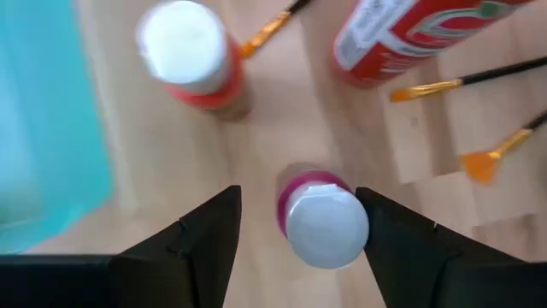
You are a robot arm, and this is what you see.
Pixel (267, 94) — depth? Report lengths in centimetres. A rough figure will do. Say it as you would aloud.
Nineteen centimetres
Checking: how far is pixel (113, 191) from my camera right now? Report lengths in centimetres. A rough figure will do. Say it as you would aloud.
Eighteen centimetres
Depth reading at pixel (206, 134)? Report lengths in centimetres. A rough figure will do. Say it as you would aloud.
Nineteen centimetres
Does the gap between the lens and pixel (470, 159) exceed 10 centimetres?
Yes
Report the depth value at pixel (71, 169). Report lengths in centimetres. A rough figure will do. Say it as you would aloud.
Eighteen centimetres
